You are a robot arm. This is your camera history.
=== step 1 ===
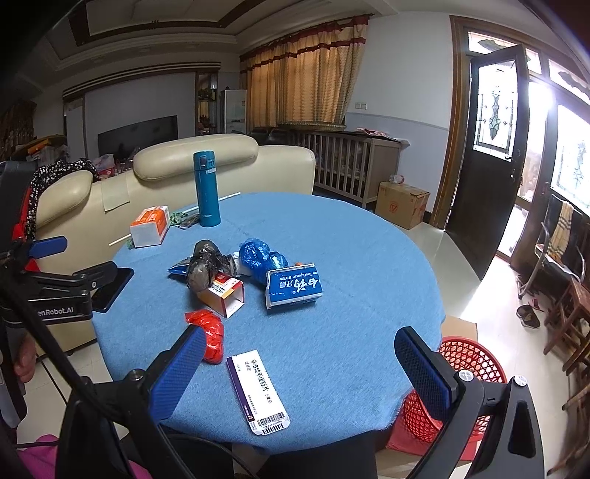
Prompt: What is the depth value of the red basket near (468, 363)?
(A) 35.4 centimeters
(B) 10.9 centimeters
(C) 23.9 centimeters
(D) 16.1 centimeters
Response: A

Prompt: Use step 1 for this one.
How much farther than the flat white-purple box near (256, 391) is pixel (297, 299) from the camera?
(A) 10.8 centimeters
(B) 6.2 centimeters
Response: A

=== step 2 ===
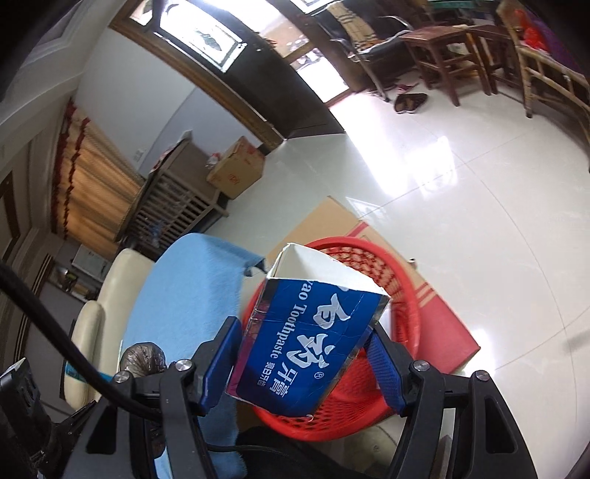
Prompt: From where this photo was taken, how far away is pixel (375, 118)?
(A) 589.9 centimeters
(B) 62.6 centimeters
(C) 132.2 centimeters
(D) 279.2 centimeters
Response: C

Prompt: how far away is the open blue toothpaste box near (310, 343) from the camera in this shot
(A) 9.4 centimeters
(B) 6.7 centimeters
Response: A

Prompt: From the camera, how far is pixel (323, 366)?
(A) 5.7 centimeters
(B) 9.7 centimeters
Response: B

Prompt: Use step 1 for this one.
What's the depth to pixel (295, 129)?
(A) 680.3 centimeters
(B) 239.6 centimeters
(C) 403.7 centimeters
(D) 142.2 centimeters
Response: B

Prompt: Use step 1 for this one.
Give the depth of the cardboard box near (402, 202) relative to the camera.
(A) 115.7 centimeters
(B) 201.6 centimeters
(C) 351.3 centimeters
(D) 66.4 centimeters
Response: B

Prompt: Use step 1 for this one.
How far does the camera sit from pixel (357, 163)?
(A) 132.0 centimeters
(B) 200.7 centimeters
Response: B

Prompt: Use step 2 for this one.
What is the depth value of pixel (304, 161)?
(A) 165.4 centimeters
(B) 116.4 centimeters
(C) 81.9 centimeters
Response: A

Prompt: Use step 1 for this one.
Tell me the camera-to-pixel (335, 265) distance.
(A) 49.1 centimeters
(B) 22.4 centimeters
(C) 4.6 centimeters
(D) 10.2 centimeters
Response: A

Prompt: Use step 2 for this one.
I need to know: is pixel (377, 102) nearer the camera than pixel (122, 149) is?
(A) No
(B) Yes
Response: B

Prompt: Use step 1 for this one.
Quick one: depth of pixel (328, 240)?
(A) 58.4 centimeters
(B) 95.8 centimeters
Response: A

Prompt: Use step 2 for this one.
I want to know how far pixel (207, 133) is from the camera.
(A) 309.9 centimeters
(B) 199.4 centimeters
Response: B

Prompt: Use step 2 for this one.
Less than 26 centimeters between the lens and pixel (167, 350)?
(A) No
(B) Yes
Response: A

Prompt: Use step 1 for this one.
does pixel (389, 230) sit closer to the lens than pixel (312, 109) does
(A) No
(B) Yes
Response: B

